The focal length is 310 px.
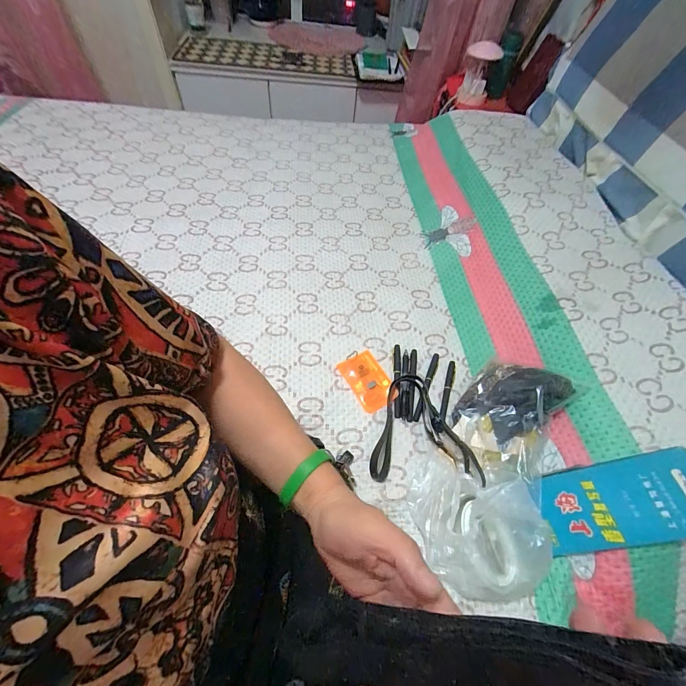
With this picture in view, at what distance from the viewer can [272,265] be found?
27.64 inches

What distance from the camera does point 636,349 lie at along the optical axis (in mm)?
521

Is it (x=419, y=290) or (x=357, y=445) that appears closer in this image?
(x=357, y=445)

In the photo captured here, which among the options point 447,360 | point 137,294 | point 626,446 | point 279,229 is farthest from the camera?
point 279,229

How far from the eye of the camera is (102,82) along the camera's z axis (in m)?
1.483

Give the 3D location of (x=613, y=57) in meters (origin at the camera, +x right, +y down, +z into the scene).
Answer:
(0.684, -0.721, 0.791)

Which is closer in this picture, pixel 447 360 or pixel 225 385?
pixel 225 385

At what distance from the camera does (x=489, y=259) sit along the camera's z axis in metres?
0.687

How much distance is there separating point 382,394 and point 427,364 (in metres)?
0.114

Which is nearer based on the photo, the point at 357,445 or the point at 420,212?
the point at 357,445

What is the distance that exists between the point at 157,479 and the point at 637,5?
4.480ft

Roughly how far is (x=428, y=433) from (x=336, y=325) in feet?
0.872

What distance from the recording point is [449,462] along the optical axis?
0.483 m

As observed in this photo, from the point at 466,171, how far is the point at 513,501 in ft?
2.630

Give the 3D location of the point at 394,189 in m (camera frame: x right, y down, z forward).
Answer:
(0.147, -0.436, 0.893)

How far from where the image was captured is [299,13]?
65.32 inches

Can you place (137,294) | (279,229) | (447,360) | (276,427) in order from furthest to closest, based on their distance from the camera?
(279,229) > (447,360) > (276,427) > (137,294)

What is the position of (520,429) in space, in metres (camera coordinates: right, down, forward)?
(0.271, 0.132, 0.477)

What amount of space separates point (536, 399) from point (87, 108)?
1.420 m

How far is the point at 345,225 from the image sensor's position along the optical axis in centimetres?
79.5

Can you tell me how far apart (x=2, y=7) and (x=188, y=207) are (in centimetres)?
119.1

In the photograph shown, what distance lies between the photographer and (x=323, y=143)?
1.001 metres

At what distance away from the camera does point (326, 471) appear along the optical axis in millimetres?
283
